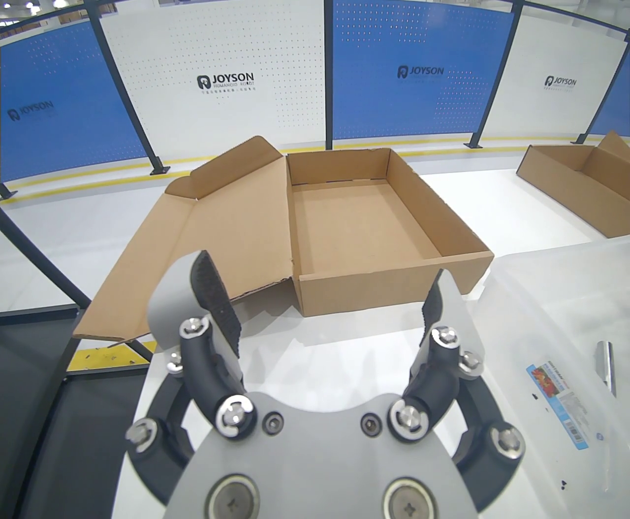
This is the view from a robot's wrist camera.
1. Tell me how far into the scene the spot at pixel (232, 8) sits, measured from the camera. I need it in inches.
46.3 inches
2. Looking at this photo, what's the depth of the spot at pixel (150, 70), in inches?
50.1 inches
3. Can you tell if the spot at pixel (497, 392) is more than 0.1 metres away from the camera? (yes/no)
yes
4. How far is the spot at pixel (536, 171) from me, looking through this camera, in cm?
45.6 centimetres
